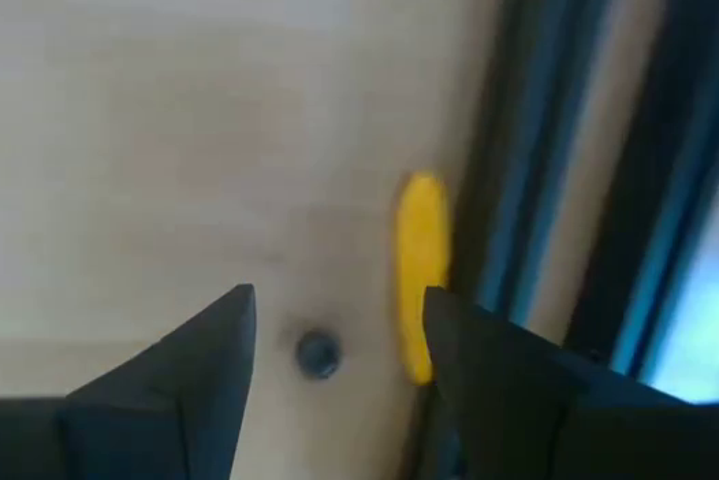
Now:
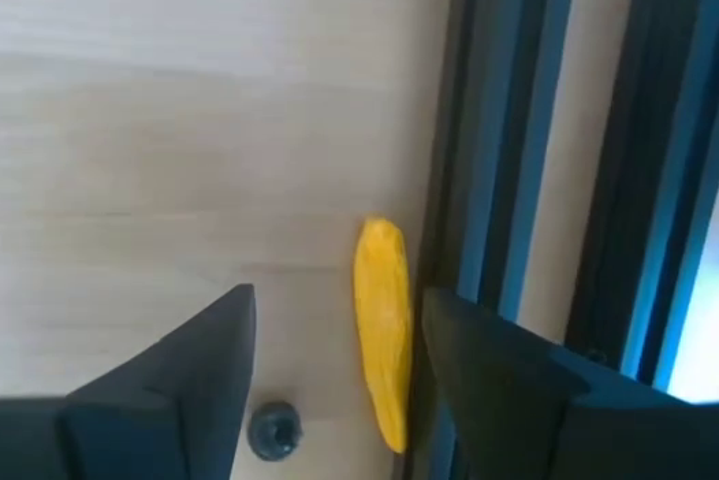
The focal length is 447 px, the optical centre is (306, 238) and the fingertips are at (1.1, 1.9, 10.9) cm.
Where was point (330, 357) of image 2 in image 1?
[370, 295]
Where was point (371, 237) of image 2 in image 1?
[417, 187]
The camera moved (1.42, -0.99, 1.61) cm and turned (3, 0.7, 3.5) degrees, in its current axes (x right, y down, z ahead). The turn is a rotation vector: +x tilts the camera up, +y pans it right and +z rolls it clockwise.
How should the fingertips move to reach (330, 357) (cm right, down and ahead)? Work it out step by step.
In image 1: (370, 295)
Lens distortion: small
Without the rotation = (370, 295) rotated by (-3, -0.7, -3.5) degrees = (369, 315)
Parallax in y = 315 - 357 = -42 px
Pixels from centre = 315 - 238 = 77 px
Depth = (focal length * move down - pixels from centre * move ahead) / parallax = (447 * (-0.99) - 77 * 1.61) / (-42) = (-442.53 - 123.97) / (-42) = -566.5 / (-42) = 13.5 cm
Right of the camera = (x - centre x) * depth / focal length = (330 - 306) * 13.5 / 447 = 0.7 cm
Down from the camera = (y - centre y) * depth / focal length = (357 - 238) * 13.5 / 447 = 3.6 cm
From the fingertips = (right, down, depth) - fingertips = (0.7, 3.6, 13.5) - (1.1, 1.9, 10.9) = (-0.4, 1.7, 2.6) cm
Would closing now pinch that exact spot? no
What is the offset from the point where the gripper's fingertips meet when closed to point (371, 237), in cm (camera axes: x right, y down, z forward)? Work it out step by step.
In image 1: (417, 187)
Lens distortion: small
Without the rotation = (417, 187) rotated by (-3, -0.7, -3.5) degrees = (408, 204)
Parallax in x = 408 - 371 = 37 px
Pixels from centre = 408 - 306 = 102 px
Depth = (focal length * move right - pixels from centre * move ahead) / parallax = (447 * 1.42 - 102 * 1.61) / 37 = (634.74 - 164.22) / 37 = 470.52 / 37 = 12.7 cm
Right of the camera = (x - centre x) * depth / focal length = (371 - 306) * 12.7 / 447 = 1.8 cm
Down from the camera = (y - centre y) * depth / focal length = (237 - 238) * 12.7 / 447 = 0.0 cm
From the fingertips = (right, down, depth) - fingertips = (1.8, 0.0, 12.7) - (1.1, 1.9, 10.9) = (0.7, -1.9, 1.8) cm
Would closing now pinch that exact spot? no
